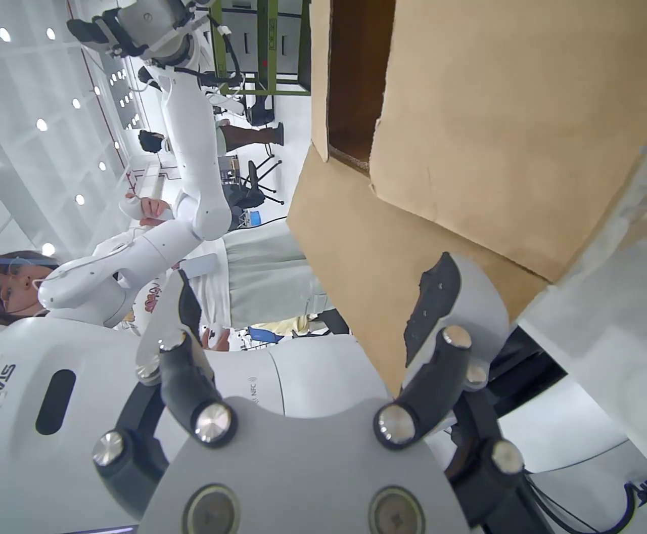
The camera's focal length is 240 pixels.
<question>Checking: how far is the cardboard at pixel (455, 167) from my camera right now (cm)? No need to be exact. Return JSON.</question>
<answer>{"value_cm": 13}</answer>
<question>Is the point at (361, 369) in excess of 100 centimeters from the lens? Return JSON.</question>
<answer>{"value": false}</answer>
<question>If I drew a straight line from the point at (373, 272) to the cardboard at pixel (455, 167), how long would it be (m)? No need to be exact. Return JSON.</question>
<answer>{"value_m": 0.10}</answer>
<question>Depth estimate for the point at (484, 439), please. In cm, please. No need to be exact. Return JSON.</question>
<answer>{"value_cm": 6}</answer>
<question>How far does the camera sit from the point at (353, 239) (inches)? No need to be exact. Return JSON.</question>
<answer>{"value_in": 9}</answer>
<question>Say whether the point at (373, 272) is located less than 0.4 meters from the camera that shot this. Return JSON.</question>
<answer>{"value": true}</answer>
